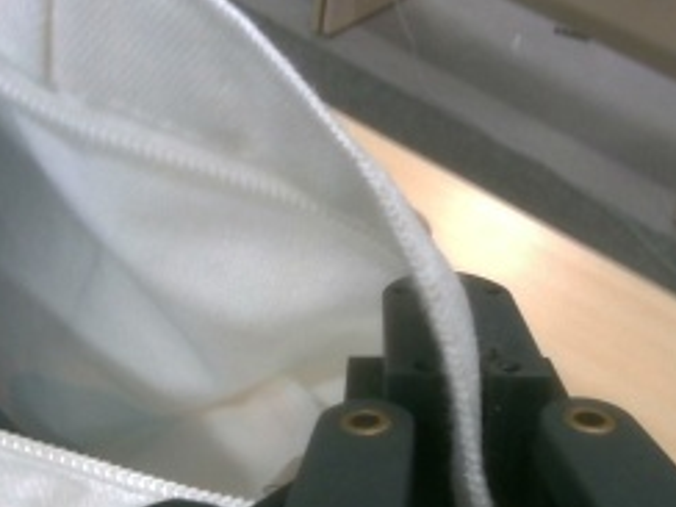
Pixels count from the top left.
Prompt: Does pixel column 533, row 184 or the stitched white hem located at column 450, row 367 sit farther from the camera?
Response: pixel column 533, row 184

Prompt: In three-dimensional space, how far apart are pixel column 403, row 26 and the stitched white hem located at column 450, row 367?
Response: 7.3 ft

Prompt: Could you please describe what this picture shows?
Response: A black gripper is at the edge of an open white fabric item, which looks like a bag with corded edges, with a light wooden surface and a grey floor behind it.

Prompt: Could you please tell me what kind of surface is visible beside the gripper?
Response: A light wooden tabletop

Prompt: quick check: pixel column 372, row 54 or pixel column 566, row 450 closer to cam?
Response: pixel column 566, row 450

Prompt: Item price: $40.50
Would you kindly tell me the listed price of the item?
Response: $40.50

